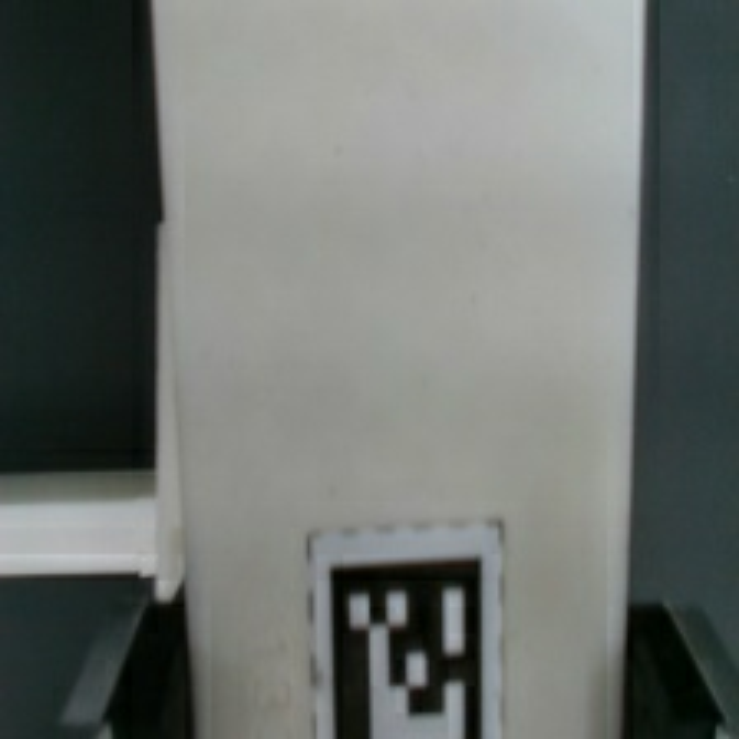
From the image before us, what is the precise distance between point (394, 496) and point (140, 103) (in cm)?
24.2

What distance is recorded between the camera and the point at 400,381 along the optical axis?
69 millimetres

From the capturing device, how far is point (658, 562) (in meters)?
0.277

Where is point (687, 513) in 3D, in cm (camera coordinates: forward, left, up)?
(27.5, -16.5, -4.4)

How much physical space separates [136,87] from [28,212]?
2.71 inches

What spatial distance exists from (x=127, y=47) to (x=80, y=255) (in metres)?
0.064

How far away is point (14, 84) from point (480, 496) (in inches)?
11.42

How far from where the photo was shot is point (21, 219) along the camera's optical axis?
26.9cm

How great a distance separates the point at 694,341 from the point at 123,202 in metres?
0.293

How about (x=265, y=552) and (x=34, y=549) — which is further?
(x=34, y=549)

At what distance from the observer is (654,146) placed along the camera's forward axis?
0.256 meters

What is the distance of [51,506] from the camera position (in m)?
0.252

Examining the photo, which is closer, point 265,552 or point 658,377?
point 265,552

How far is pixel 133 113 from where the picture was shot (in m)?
0.263

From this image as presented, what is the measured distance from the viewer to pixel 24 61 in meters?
0.263

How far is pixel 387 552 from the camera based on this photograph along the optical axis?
0.231 ft

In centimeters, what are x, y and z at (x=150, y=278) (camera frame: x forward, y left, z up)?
(27.0, 11.6, 2.5)

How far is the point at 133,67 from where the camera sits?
261mm

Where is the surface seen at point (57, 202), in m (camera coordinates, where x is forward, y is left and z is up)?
(0.268, 0.162, 0.046)

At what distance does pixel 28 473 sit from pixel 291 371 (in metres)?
0.274
